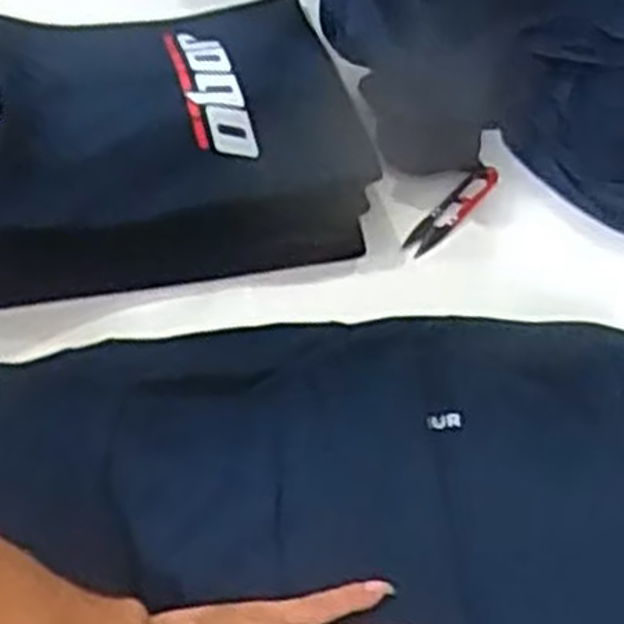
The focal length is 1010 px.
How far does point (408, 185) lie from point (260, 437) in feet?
0.946

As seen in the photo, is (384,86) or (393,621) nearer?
(393,621)

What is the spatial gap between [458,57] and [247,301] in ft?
0.993

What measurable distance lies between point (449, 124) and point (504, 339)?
0.253 m

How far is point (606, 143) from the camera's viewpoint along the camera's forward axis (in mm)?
848

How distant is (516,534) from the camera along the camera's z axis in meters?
0.635

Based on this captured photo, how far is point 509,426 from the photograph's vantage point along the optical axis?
690mm

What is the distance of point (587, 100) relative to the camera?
2.777 feet

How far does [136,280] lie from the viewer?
0.791 metres

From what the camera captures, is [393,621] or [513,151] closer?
[393,621]

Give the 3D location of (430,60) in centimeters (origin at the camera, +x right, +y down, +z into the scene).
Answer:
(10.6, -22.7, 89.4)

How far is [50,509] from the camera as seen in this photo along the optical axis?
0.670 meters

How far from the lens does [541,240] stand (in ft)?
2.652

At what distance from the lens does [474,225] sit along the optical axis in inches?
32.53

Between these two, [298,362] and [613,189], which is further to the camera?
[613,189]

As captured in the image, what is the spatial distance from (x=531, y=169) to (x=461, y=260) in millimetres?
152

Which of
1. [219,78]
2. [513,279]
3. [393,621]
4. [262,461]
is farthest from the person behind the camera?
[219,78]

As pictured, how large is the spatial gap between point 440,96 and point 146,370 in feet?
1.217

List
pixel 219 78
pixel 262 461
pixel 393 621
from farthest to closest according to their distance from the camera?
pixel 219 78, pixel 262 461, pixel 393 621

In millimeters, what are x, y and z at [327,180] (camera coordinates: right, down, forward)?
(13, -109, 842)

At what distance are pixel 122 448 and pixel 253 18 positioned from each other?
451 millimetres

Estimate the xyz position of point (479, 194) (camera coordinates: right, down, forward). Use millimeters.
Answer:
(141, -99, 841)

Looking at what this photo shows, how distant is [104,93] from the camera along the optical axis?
86.2 cm
